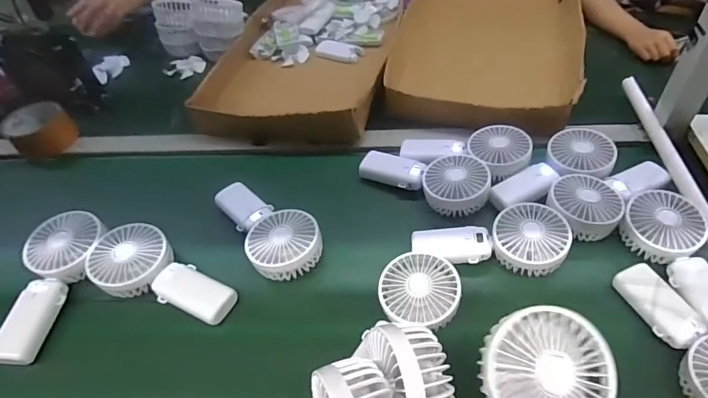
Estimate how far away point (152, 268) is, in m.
0.50
